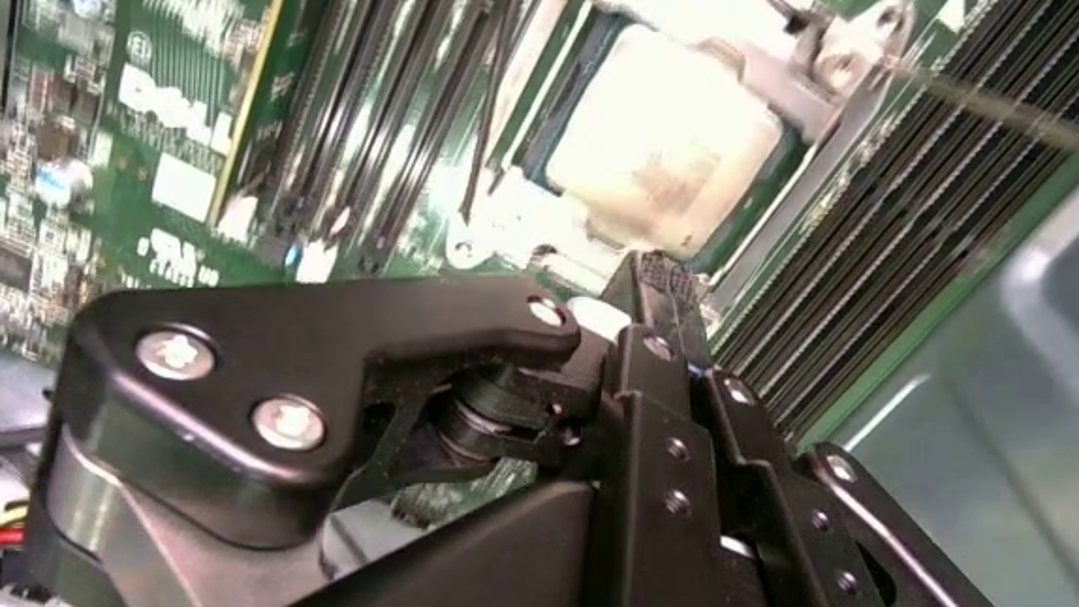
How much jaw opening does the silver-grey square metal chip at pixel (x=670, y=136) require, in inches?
1.6 inches
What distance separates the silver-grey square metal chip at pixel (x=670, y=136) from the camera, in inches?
6.5 inches
